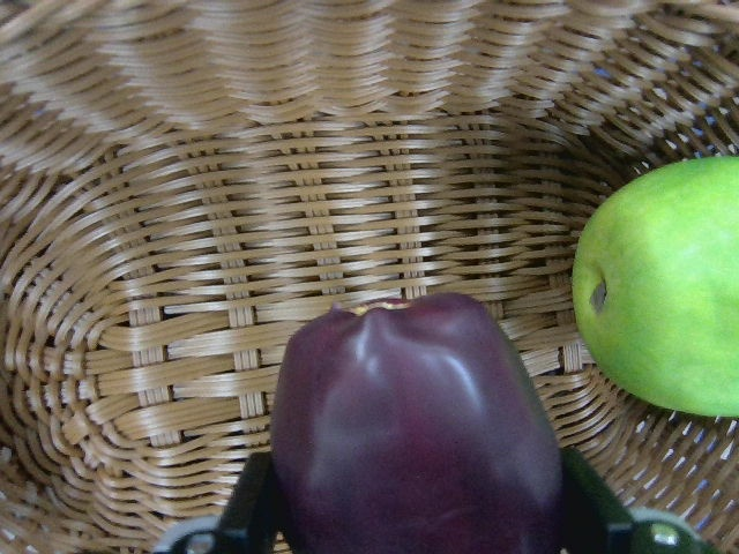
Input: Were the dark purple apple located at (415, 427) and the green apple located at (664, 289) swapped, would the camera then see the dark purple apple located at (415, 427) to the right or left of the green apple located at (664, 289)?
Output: right
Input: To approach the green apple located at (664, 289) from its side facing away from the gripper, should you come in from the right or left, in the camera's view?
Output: right
